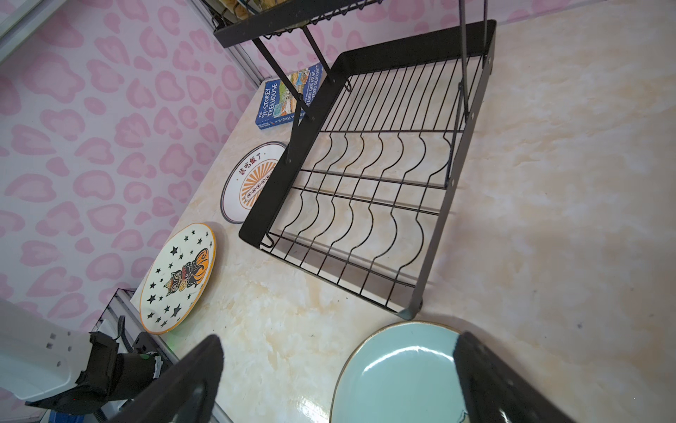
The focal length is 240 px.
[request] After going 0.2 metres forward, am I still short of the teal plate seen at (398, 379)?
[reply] No.
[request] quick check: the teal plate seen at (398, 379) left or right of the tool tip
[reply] Right.
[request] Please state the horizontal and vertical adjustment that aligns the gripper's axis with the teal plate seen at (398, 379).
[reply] 0.069 metres right; 0.179 metres down.
